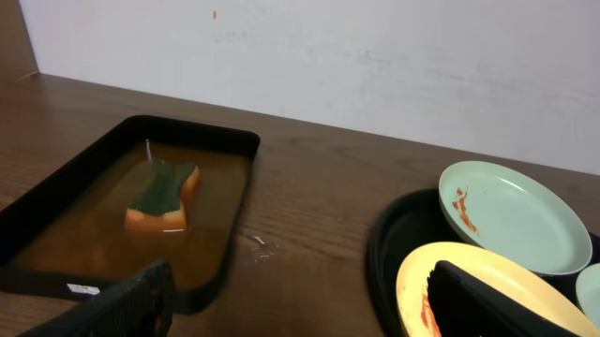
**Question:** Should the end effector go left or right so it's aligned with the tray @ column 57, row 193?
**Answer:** left

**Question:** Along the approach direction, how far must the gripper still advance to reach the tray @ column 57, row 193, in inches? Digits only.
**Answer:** 7.3

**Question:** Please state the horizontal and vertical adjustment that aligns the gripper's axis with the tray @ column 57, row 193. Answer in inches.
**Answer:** 9.5 left / 3.2 down

